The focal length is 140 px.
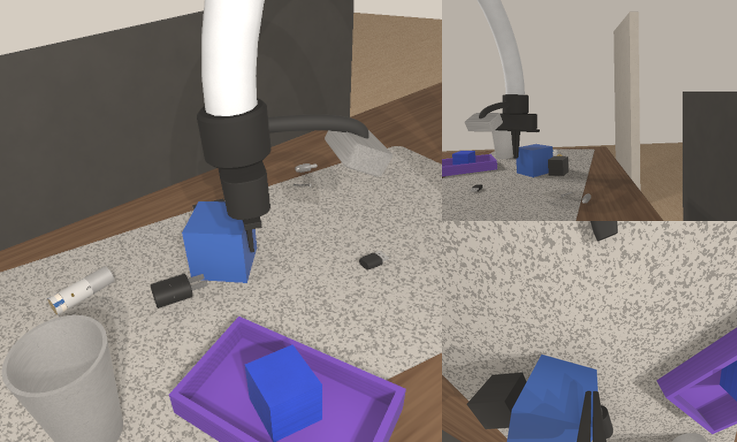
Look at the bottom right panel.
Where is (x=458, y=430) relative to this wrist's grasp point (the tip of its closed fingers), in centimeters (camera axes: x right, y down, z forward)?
(-20.5, 10.1, 9.7)

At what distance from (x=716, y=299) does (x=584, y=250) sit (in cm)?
12.2

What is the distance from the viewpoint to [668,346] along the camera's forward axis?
5.77 inches

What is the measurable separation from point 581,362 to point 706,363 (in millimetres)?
124

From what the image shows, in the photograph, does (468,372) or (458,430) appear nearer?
(468,372)

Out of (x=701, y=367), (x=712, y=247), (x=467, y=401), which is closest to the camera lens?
(x=712, y=247)

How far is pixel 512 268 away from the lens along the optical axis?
0.116m

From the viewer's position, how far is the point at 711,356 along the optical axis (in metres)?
0.138

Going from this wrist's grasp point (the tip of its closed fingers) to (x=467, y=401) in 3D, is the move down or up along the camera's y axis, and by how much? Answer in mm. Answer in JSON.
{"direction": "down", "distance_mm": 41}

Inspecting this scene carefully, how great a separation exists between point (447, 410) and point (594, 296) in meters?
0.260

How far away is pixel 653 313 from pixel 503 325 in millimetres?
143

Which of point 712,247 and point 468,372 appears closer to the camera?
point 712,247

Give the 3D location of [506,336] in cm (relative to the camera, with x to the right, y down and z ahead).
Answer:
(-8.5, 0.5, 14.4)

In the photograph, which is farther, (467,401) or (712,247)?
(467,401)

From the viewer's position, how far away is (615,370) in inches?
6.36

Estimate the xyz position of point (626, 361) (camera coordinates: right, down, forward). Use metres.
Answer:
(0.040, 0.033, 0.156)

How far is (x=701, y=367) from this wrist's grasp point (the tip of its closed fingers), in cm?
11.0

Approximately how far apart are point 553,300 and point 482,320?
0.073 meters

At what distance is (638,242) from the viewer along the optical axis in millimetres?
106

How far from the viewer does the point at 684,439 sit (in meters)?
0.211

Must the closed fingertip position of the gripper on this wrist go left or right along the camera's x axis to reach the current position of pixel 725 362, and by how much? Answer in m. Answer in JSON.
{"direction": "right", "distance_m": 0.119}

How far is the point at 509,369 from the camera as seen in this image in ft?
0.534

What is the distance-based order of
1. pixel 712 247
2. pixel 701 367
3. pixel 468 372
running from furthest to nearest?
pixel 468 372 > pixel 701 367 > pixel 712 247

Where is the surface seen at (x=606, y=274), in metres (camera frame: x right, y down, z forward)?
(0.014, -0.047, 0.117)

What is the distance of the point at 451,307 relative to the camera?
5.15 inches

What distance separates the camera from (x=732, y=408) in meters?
0.171

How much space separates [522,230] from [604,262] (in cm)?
6.5
